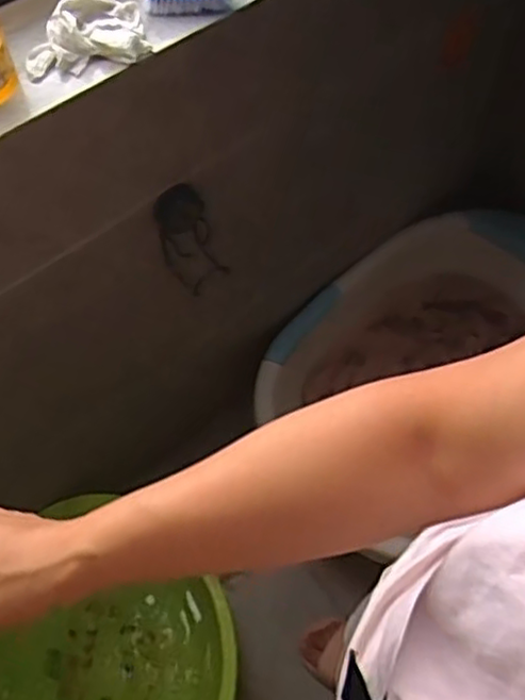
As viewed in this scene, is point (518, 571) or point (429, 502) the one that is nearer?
point (518, 571)

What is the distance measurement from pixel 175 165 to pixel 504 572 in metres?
0.635

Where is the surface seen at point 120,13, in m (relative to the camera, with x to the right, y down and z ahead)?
(-0.139, -0.331, 0.629)

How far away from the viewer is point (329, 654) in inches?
50.18

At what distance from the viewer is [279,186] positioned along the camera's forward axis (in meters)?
1.040

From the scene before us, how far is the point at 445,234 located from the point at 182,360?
0.650 metres

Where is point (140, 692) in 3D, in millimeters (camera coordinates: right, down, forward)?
(-206, 546, 1242)

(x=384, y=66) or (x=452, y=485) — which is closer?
(x=452, y=485)

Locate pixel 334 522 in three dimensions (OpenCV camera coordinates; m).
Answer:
(0.036, 0.086, 0.387)

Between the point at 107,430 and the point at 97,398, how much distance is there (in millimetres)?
86

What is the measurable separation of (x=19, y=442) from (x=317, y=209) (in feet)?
1.932

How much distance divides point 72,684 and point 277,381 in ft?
1.960

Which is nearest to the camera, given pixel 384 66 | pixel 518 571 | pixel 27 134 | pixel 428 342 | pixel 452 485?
pixel 518 571

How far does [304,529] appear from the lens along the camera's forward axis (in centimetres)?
38.9

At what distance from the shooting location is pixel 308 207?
3.669ft

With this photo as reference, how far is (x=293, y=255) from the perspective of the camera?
1182 millimetres

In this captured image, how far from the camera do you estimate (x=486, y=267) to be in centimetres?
152.1

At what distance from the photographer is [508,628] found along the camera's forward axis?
31.2 centimetres

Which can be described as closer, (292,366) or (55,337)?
(55,337)

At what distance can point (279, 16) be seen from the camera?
720 mm

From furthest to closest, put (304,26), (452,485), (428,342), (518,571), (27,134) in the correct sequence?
(428,342) > (304,26) > (27,134) > (452,485) > (518,571)

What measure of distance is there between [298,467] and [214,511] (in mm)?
50

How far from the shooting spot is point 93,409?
1109mm
